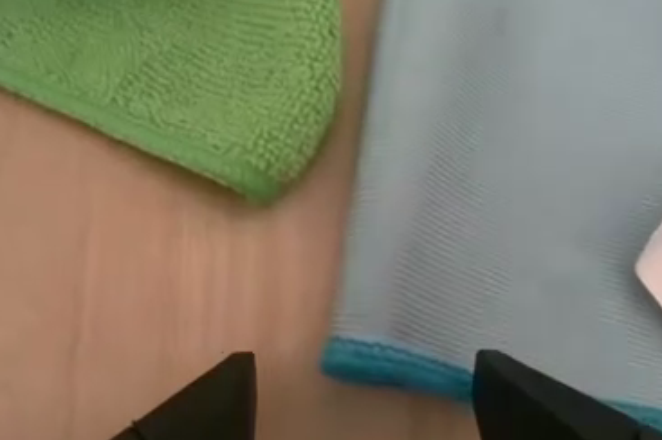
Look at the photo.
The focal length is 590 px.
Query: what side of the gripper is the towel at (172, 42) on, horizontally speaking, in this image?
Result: left
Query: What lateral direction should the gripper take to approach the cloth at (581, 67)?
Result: right
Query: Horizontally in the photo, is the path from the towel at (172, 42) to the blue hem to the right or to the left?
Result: right
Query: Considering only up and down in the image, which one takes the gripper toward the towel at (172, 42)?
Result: up
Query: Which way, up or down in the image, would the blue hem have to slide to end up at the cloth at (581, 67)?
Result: up
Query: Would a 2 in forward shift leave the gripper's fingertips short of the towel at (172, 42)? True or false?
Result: false
